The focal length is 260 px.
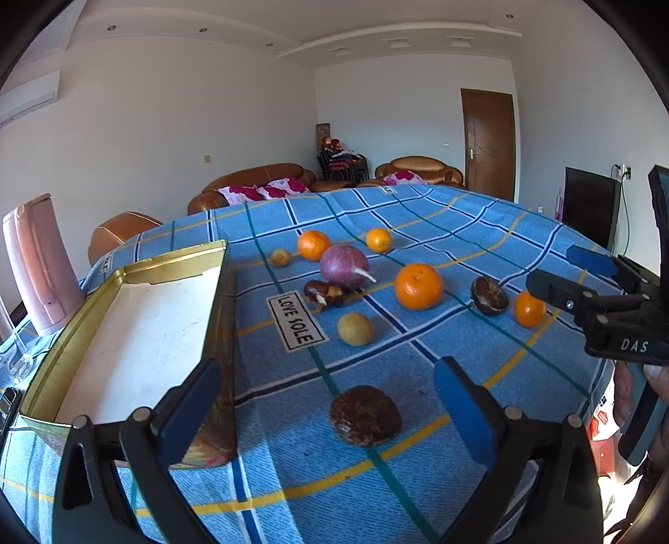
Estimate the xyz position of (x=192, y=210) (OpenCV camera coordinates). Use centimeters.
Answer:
(-143.4, -80.7, 236.2)

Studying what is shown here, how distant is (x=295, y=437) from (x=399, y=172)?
3.784m

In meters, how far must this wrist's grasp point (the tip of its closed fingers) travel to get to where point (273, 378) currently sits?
0.069

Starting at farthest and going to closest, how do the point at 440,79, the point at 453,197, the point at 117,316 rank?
1. the point at 440,79
2. the point at 453,197
3. the point at 117,316

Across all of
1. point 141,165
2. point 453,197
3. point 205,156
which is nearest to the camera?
point 453,197

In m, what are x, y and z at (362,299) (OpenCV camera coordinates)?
(0.036, 0.014, 0.259)

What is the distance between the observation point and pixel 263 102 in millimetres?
2868

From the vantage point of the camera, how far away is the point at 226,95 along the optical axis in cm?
235.2

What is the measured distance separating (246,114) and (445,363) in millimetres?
3660

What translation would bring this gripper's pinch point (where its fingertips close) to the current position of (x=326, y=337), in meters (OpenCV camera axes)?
(0.000, 0.008, 0.083)

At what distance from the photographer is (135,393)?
0.497 feet

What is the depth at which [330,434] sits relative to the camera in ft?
0.437

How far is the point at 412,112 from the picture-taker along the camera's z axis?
3.278 metres

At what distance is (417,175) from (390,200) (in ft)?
10.743

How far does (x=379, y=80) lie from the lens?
3.199 meters

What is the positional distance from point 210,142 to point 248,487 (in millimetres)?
3207

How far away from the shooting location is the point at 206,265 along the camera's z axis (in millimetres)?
336

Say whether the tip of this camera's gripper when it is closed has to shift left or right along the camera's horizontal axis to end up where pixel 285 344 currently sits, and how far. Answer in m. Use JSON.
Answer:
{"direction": "left", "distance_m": 0.035}

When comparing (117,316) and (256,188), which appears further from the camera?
(256,188)

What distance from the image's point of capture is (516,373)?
0.146 meters

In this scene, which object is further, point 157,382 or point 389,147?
point 389,147

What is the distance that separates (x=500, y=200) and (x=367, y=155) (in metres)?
4.098

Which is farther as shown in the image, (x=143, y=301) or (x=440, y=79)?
(x=440, y=79)

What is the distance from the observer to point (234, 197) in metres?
2.320

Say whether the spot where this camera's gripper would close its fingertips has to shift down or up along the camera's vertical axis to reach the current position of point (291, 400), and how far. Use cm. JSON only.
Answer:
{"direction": "down", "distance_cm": 4.1}

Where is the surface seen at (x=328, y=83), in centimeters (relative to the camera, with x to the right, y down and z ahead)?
(3.0, -366.0, 354.0)

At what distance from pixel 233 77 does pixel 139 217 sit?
2621 mm
